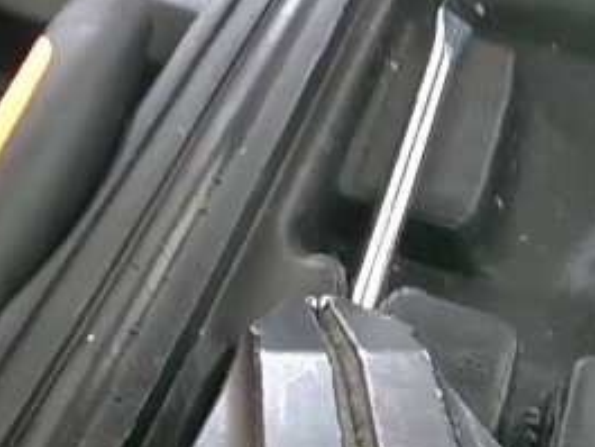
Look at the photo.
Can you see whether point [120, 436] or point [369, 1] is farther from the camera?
Point [369, 1]
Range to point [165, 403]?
About 10.0 cm
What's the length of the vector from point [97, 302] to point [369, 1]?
About 8.1 cm
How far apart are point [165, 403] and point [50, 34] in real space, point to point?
About 6.0 cm
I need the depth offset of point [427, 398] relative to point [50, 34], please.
About -5.5 cm
